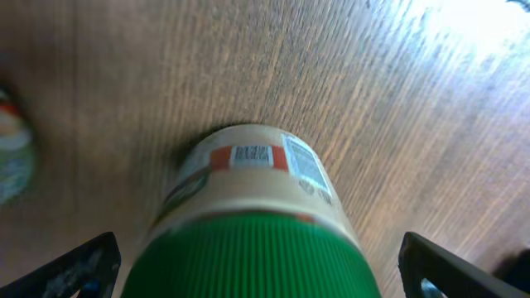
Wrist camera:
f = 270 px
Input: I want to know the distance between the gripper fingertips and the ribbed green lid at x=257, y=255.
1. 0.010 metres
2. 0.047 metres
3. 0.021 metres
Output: 2. 0.047 metres
